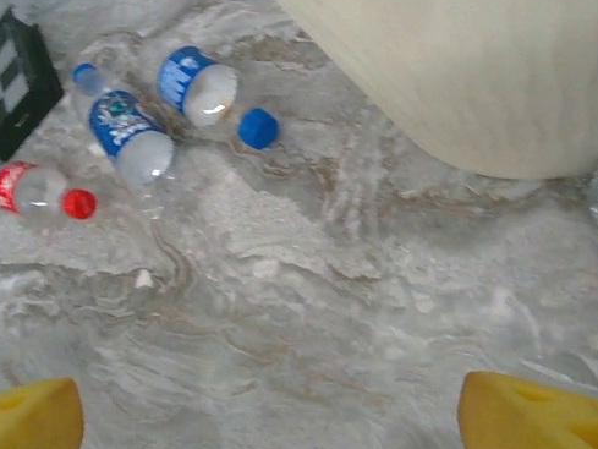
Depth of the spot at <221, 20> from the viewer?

about 47.5 cm

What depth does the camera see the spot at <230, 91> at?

about 41.5 cm

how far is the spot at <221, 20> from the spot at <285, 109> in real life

about 14.4 cm

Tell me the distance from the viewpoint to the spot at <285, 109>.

about 40.7 cm

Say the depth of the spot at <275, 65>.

about 42.4 cm

